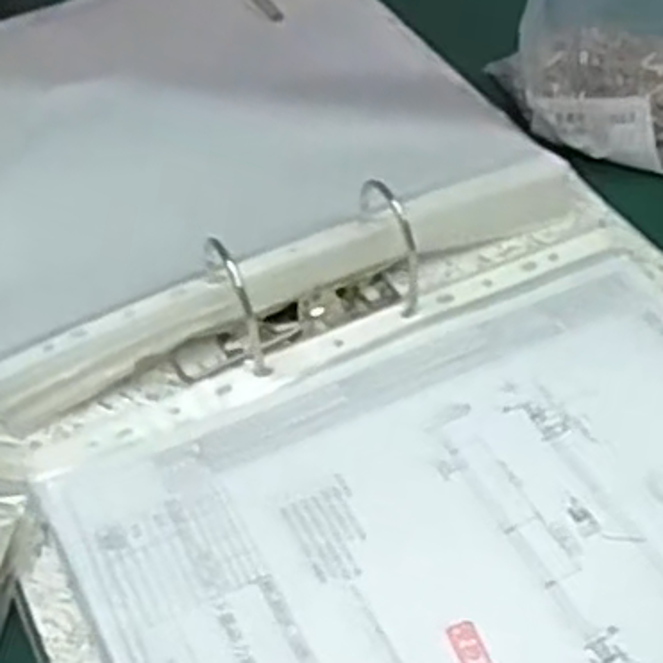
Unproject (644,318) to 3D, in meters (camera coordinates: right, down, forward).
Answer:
(0.145, -0.006, 0.512)

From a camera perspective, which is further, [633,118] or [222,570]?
[633,118]

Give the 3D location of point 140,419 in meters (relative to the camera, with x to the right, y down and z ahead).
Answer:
(-0.086, 0.040, 0.502)

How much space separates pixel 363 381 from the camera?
1.652ft

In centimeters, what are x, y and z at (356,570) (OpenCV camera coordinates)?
(1.0, 9.5, 43.4)

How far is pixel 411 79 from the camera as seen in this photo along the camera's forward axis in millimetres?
672

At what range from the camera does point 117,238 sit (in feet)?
1.97

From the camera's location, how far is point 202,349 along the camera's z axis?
1.747ft

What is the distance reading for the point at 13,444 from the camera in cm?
50.6

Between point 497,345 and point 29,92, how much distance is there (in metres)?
0.33

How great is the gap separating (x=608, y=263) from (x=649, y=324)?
0.05 meters

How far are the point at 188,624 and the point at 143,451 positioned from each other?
8.9 centimetres

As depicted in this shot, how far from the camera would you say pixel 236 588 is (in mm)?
433

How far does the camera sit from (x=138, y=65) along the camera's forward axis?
0.69m

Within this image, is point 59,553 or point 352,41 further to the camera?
point 352,41

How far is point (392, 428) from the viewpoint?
48.4cm

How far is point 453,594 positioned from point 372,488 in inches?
2.41

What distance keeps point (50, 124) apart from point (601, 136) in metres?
0.31

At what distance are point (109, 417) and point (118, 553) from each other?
3.15 inches

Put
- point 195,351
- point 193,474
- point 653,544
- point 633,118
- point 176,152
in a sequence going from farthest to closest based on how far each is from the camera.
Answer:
point 176,152, point 633,118, point 195,351, point 193,474, point 653,544

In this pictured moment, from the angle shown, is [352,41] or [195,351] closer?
[195,351]

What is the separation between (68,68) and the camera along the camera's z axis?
69.2 centimetres

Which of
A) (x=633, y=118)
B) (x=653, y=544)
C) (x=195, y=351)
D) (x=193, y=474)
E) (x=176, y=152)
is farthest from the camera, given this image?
(x=176, y=152)
